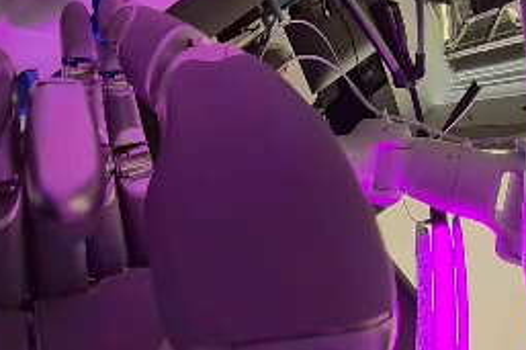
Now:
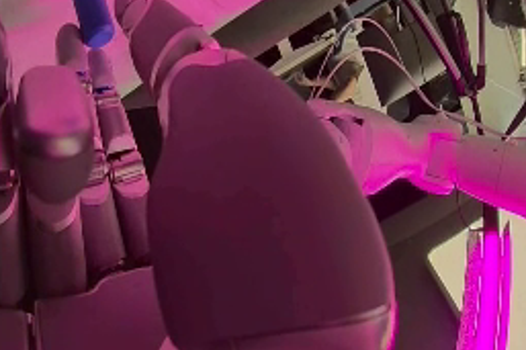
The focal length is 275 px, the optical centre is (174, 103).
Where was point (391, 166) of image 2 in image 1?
hidden
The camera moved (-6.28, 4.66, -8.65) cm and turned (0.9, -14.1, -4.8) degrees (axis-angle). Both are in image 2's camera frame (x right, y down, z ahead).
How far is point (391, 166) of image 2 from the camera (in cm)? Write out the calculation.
Same point in image 1: hidden, so can't triangulate
Estimated depth ≈ 35.8 cm
